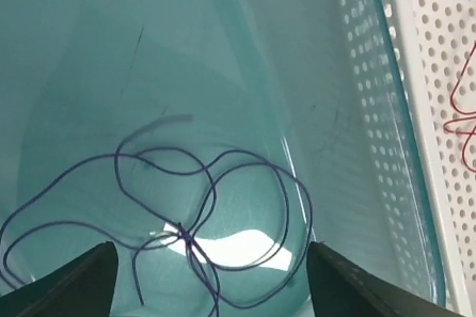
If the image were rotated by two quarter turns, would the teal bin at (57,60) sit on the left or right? right
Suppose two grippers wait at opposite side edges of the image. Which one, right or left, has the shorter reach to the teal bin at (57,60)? left
